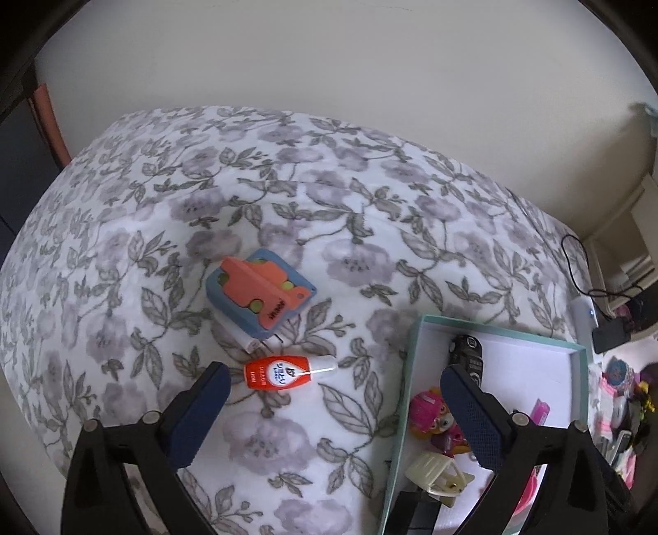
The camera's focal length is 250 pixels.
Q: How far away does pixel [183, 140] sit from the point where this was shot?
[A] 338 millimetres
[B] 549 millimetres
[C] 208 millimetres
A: A
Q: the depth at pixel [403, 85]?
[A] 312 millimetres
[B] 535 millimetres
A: A
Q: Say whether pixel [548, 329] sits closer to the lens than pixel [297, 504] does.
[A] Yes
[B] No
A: B
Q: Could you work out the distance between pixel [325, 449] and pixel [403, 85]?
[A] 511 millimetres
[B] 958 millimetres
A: A
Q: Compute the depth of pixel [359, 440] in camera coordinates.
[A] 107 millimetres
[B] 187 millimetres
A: B
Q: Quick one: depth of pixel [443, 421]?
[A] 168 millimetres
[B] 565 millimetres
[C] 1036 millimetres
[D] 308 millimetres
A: A
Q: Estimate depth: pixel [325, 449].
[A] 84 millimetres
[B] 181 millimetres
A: B
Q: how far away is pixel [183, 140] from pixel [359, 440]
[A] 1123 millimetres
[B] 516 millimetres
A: B
